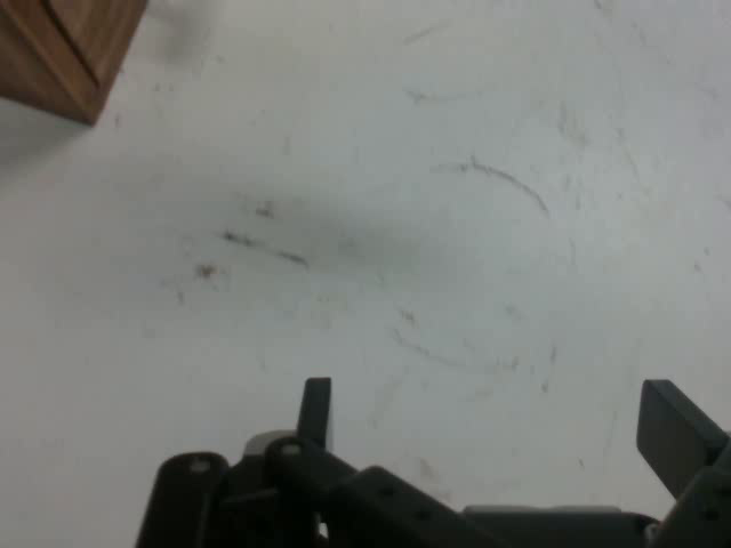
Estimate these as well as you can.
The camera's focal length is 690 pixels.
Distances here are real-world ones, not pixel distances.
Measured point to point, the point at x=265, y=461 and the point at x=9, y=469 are 26 cm apart.
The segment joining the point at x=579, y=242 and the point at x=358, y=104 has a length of 15 cm.
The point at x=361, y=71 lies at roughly 39 cm from the camera.
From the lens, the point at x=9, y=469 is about 33 cm away.
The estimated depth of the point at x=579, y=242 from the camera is 38 cm.
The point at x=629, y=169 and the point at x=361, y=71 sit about 16 cm from each other.
